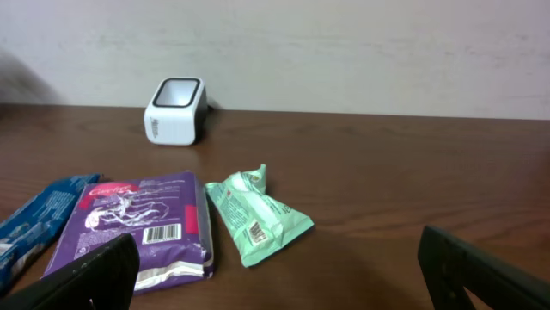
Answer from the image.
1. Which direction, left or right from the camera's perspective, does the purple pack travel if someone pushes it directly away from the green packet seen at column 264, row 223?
left
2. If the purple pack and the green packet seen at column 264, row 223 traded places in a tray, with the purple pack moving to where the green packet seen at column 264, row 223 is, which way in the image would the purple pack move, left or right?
right
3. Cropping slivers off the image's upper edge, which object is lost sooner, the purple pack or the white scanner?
the white scanner
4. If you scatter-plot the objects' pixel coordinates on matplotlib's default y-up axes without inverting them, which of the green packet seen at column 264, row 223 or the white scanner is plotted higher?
the green packet
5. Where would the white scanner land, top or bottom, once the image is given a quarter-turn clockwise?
top
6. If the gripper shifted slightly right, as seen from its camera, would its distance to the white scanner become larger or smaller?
larger
